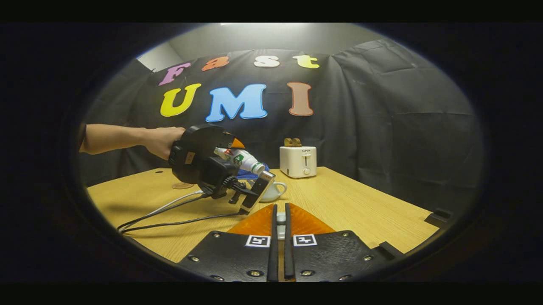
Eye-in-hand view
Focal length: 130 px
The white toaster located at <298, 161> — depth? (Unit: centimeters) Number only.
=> 54.7
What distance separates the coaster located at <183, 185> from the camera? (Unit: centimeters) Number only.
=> 43.1
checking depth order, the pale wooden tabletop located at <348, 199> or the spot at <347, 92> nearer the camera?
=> pale wooden tabletop located at <348, 199>
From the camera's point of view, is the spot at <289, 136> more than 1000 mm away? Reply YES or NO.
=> NO
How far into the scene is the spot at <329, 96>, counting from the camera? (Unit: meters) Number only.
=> 0.674
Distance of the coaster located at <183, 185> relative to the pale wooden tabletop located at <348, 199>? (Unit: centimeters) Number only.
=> 60.7
